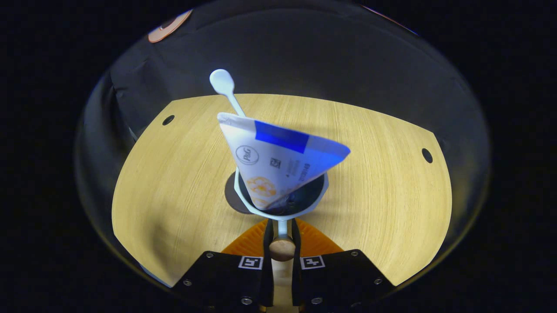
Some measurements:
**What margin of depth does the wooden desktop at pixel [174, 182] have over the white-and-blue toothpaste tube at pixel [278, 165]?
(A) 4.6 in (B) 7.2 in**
(B) 7.2 in

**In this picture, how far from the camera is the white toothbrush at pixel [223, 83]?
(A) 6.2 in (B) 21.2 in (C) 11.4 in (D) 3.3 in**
(D) 3.3 in

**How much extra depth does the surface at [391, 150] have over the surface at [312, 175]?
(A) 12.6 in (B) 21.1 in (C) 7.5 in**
(C) 7.5 in

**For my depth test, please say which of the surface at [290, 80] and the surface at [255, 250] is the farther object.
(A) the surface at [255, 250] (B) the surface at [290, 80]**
(B) the surface at [290, 80]

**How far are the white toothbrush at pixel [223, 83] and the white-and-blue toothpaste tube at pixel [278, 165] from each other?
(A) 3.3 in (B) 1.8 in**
(A) 3.3 in

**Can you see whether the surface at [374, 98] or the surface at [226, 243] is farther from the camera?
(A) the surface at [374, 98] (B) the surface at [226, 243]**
(A) the surface at [374, 98]

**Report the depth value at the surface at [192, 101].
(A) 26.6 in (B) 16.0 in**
(B) 16.0 in

